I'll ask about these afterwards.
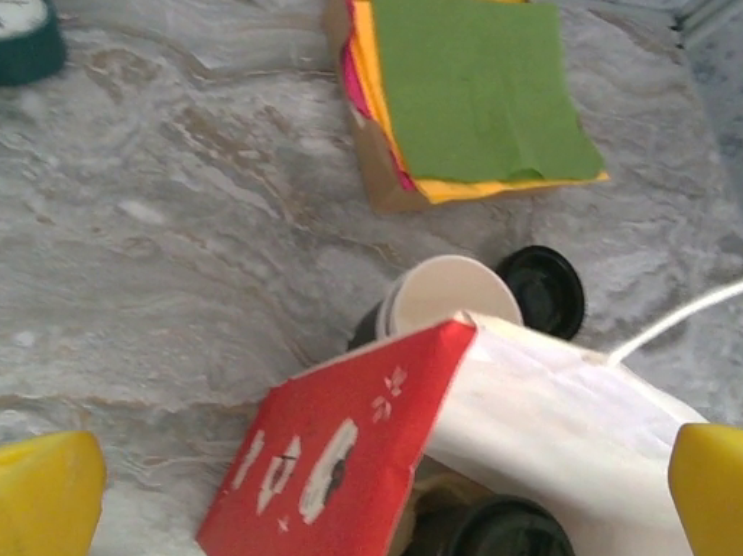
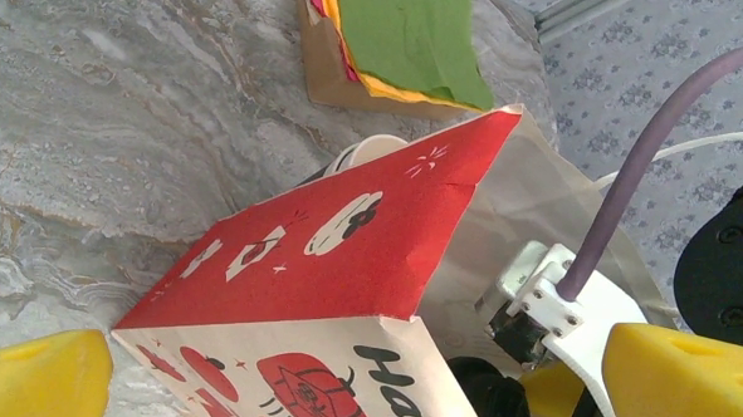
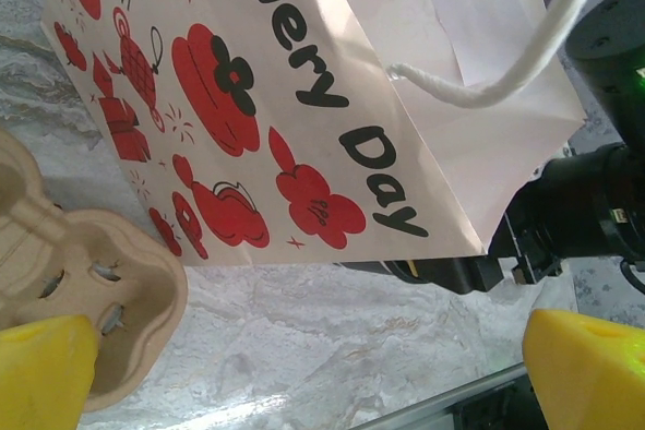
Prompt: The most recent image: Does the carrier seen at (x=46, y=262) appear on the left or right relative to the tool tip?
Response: left

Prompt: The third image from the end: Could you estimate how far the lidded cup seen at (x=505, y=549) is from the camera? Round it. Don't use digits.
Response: thirty-one centimetres

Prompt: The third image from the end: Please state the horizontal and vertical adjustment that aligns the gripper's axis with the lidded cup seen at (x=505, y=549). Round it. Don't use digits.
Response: right seven centimetres and down twenty-one centimetres

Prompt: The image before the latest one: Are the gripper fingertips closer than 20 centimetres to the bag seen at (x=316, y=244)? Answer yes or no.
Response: yes

